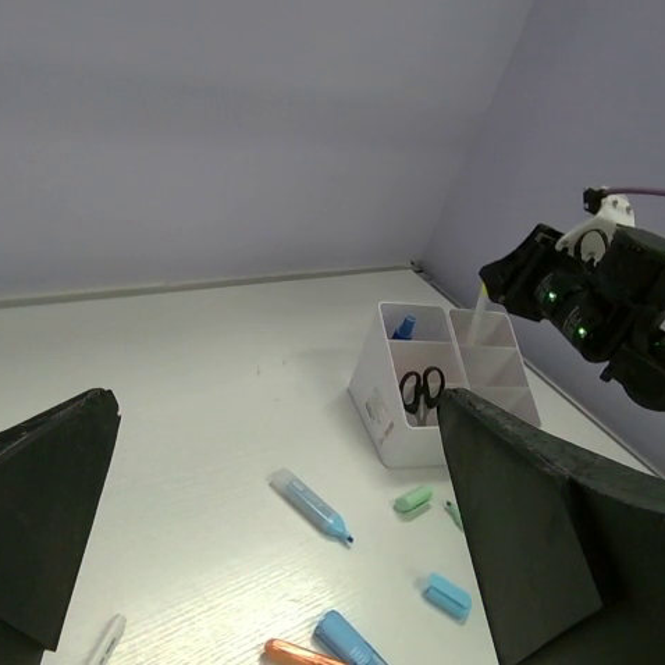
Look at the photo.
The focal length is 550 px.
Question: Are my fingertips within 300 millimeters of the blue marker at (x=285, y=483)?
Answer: no

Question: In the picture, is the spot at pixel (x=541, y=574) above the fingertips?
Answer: no

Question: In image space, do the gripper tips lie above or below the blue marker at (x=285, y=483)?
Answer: above

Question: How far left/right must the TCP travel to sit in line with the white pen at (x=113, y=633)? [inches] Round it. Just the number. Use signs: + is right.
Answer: -5

